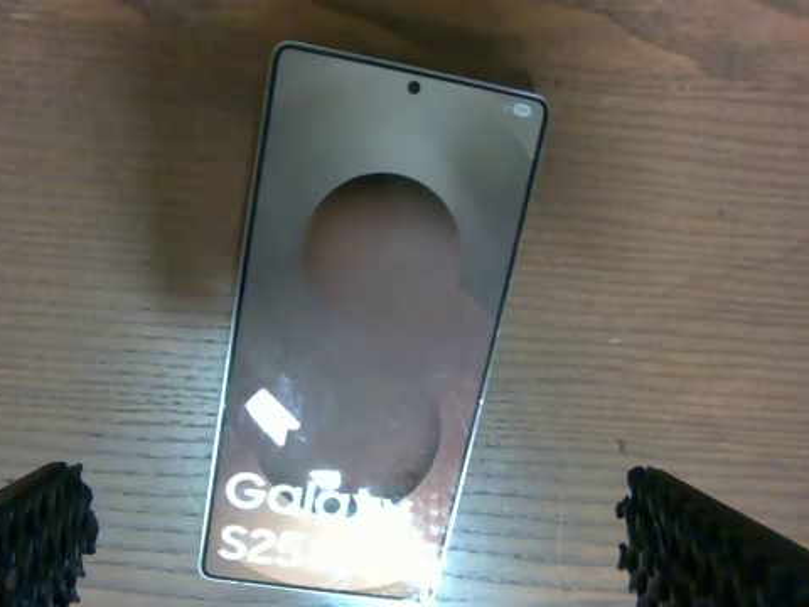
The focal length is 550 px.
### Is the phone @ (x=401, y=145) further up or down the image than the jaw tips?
In the image, the phone @ (x=401, y=145) appears further up.

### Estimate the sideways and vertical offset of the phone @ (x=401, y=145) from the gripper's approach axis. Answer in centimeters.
Shift 0.9 centimeters to the right and 4.5 centimeters up.

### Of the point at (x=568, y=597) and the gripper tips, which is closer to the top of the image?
The gripper tips are nearer the top of the image than the point at (x=568, y=597).

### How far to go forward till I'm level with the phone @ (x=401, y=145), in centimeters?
Around 8.2 centimeters to go.

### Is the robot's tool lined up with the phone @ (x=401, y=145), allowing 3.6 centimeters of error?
no

